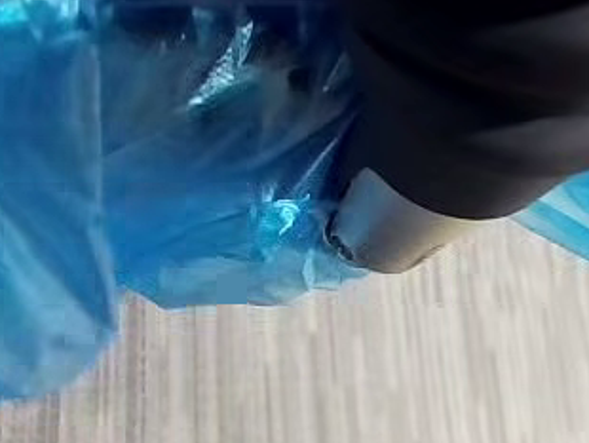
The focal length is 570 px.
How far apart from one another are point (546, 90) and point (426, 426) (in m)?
1.068

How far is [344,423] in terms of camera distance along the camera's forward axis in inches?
36.07

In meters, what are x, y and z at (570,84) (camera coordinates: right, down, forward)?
(0.029, -0.014, 0.061)

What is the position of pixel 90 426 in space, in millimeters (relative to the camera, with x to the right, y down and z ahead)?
(-221, 218, 626)

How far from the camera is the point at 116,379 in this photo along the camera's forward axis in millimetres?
656

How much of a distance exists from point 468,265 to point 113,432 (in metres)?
0.803

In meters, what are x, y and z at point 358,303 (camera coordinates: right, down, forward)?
(0.101, 0.132, 0.966)

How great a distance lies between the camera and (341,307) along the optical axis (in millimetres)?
941

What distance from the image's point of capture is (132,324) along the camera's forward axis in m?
0.679

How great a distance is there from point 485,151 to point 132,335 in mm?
649

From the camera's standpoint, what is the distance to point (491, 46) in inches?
2.52

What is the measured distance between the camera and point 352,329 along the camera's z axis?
3.122 feet

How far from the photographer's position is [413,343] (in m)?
1.050

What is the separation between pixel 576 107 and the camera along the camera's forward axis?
69 millimetres

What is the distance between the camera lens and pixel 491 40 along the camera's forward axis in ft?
0.209
